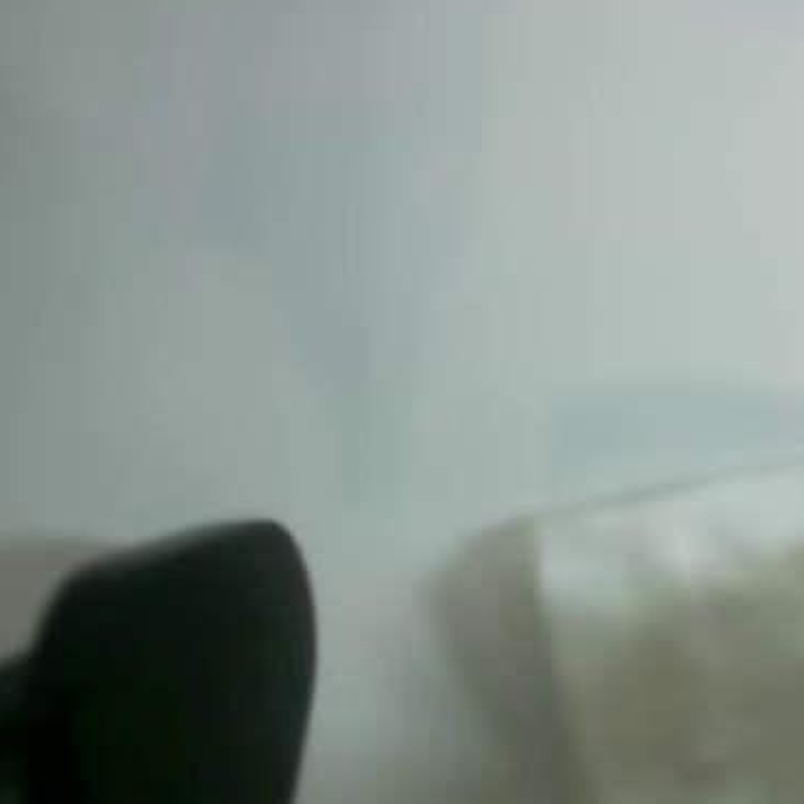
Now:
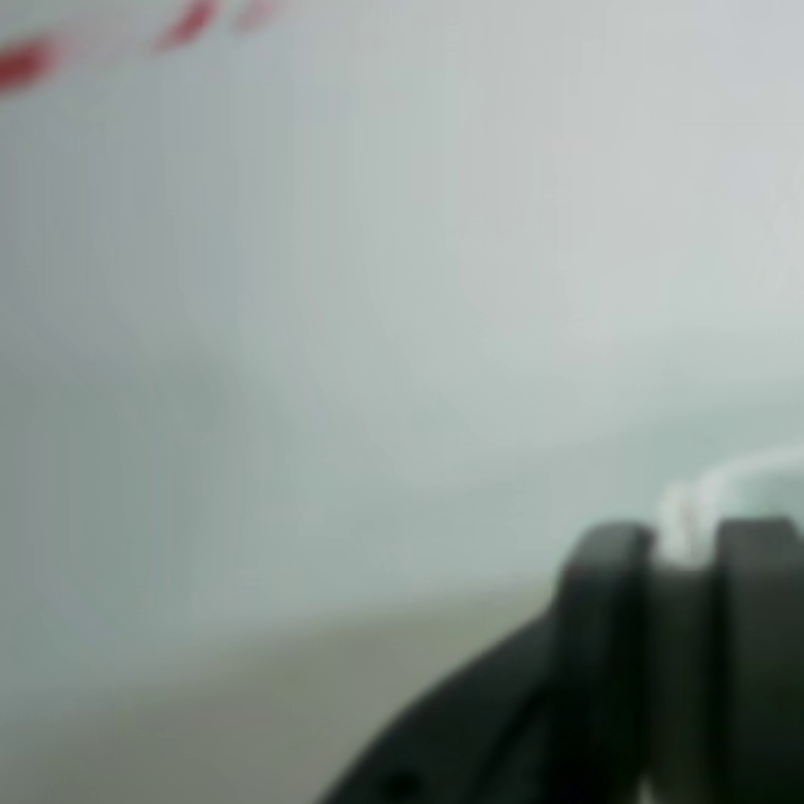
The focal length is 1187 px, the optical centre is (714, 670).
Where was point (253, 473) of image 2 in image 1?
[96, 263]
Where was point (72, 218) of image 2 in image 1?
out of view
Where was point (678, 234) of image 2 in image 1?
[792, 16]
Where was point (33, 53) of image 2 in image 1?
out of view
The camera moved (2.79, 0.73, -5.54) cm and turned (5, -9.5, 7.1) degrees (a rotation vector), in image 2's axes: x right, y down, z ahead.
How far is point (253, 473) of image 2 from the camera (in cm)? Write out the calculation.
Match in image 1: (96, 263)
Lens distortion: small
Without the rotation = (96, 263) rotated by (-5, 9.5, -7.1) degrees = (304, 459)
Shift in x = 304 - 253 = 51 px
Pixels from centre = 304 - 714 = -410 px
Depth = (focal length × move right - pixels from centre × move ahead) / shift = (1187 × 2.79 - (-410) × (-5.54)) / 51 = (3311.73 - 2271.4) / 51 = 1040.33 / 51 = 20.4 cm
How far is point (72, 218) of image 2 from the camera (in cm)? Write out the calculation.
Match in image 1: out of view, so can't triangulate
Depth ≈ 22.1 cm
